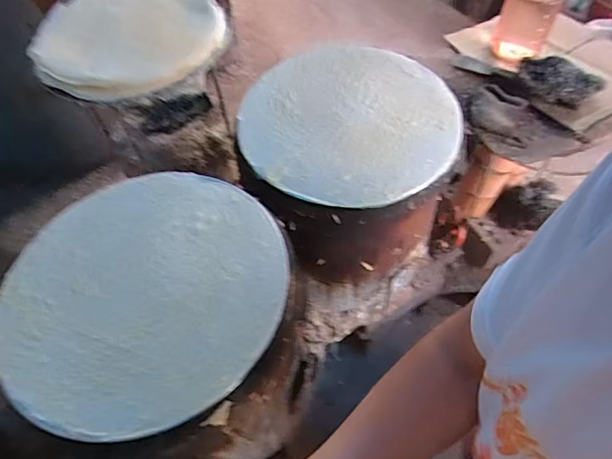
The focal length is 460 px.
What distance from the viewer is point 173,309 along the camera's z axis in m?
0.57

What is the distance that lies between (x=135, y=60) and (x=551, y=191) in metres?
1.02

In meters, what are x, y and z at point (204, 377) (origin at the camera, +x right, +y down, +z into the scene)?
(-0.115, 0.167, 0.525)

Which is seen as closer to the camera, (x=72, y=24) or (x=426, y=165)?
(x=426, y=165)

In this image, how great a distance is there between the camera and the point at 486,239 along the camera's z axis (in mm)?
1191

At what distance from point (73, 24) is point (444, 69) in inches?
31.83

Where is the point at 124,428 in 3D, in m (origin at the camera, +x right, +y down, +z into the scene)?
(-0.196, 0.215, 0.502)

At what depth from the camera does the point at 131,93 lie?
0.86 m

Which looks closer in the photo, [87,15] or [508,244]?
[87,15]

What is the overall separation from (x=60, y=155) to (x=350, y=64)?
1481mm

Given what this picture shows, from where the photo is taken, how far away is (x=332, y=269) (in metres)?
0.87

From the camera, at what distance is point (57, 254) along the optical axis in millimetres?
644

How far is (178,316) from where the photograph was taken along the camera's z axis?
0.57 meters

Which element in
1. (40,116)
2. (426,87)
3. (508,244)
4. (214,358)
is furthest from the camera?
(40,116)

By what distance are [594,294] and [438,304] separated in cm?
128.8

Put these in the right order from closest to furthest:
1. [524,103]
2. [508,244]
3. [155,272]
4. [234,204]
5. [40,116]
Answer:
1. [155,272]
2. [234,204]
3. [524,103]
4. [508,244]
5. [40,116]

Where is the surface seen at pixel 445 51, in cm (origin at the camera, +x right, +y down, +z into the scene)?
(31.9, -40.5, 105.2)

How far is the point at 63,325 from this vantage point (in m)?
0.58

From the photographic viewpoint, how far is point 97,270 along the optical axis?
0.61 metres

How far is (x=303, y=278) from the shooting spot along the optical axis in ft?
3.10

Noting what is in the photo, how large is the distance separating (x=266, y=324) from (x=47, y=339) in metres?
0.27

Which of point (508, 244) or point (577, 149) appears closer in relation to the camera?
point (577, 149)

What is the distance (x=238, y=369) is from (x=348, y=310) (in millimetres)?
532
